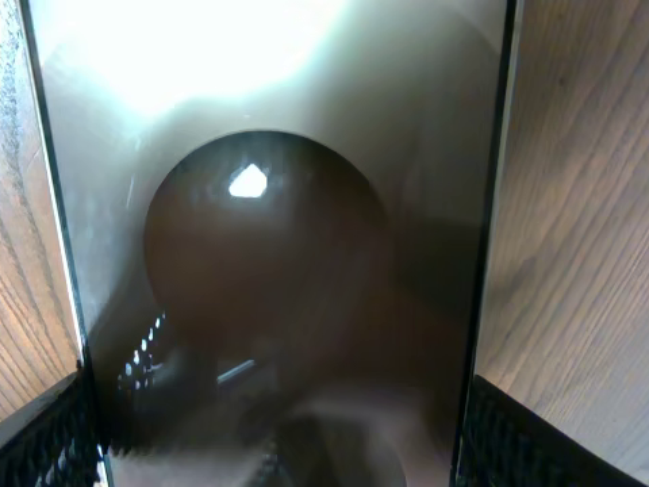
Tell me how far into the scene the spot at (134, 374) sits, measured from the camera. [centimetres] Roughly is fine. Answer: 8 centimetres
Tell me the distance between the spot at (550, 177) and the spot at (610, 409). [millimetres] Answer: 317 millimetres
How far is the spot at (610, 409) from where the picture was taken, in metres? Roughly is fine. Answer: 0.44 metres
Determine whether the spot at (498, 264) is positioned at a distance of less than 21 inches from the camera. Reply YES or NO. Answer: YES
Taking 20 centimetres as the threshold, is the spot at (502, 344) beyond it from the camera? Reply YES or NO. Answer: YES
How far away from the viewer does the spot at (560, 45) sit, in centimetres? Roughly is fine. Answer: 20 centimetres
